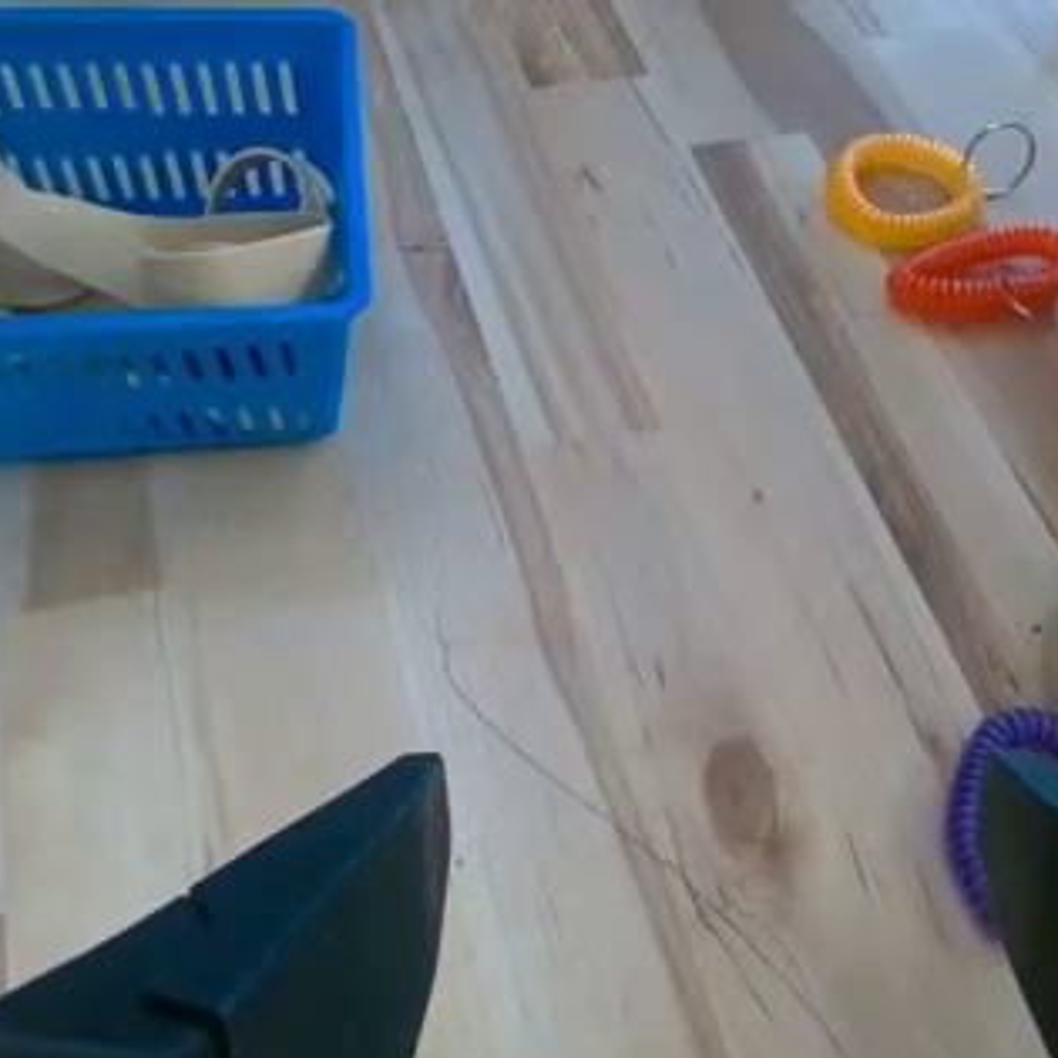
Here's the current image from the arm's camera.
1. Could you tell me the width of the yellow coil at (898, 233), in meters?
0.052 m
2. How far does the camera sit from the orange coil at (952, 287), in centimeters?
33.0 cm
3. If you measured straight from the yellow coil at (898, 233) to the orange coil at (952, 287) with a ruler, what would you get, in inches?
1.2 in
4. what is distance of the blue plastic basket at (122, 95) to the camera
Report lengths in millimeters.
291 mm
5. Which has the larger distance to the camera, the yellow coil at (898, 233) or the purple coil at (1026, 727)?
the yellow coil
